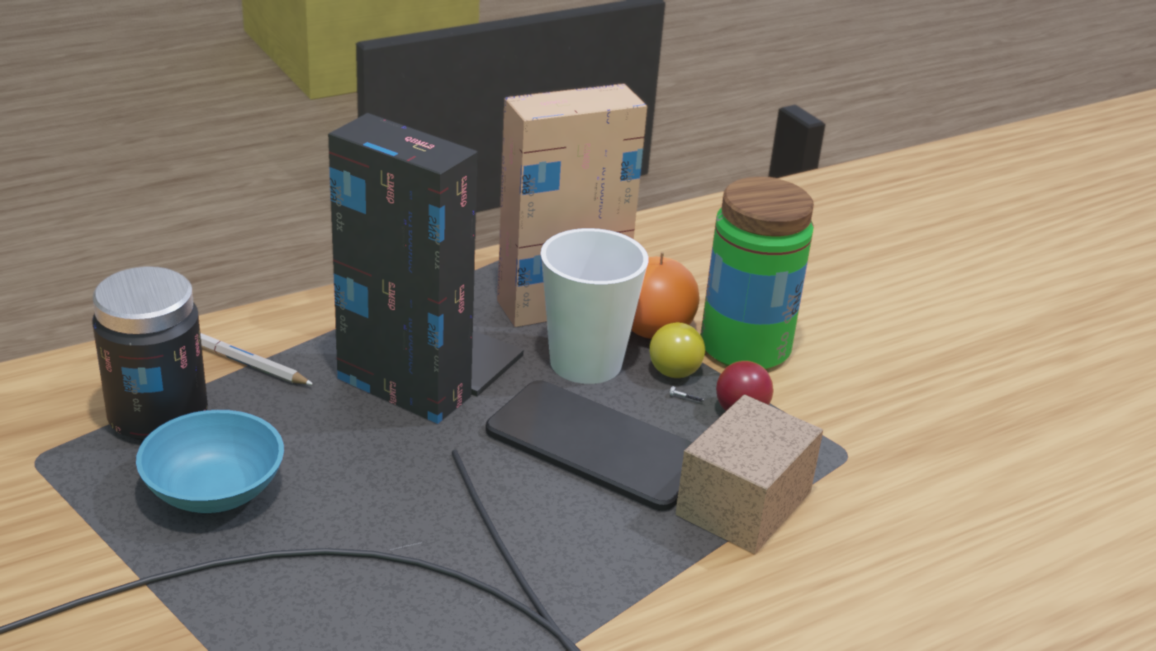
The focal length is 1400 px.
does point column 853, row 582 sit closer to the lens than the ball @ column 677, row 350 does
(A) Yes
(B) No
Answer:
A
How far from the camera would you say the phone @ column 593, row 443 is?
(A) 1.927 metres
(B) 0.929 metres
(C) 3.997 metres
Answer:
B
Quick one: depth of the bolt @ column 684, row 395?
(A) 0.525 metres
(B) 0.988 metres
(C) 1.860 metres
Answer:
B
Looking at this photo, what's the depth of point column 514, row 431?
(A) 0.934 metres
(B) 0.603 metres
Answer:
A
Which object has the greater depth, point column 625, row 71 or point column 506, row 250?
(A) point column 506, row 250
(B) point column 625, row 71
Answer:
B
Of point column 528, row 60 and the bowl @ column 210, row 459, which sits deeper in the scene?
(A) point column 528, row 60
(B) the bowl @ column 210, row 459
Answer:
A
